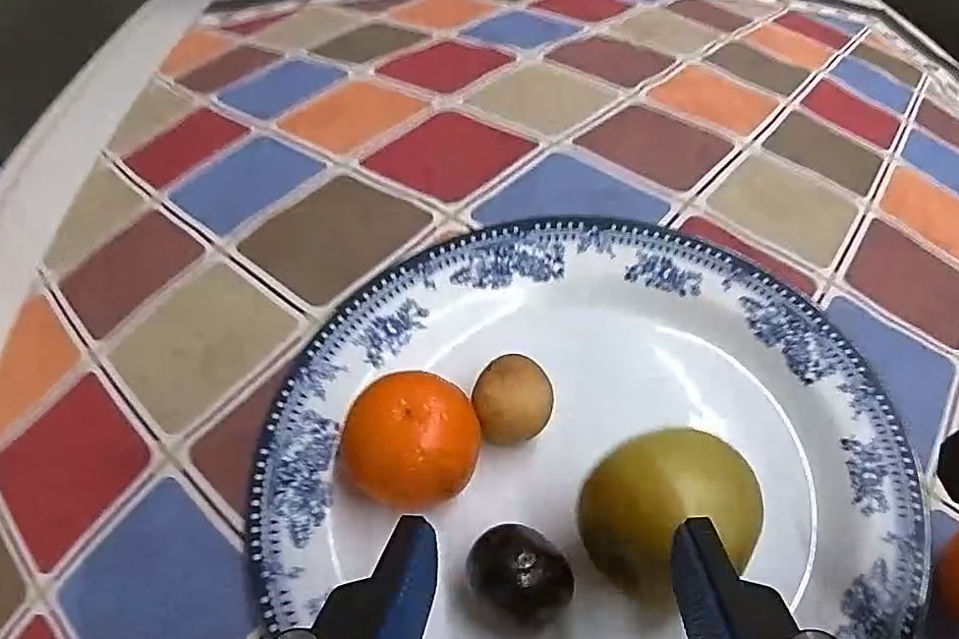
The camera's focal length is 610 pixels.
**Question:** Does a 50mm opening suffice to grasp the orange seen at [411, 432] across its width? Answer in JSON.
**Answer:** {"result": true}

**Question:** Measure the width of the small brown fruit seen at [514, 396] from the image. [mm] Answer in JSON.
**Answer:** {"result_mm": 24}

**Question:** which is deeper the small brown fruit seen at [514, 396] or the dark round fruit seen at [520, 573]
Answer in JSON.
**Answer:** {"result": "small brown fruit"}

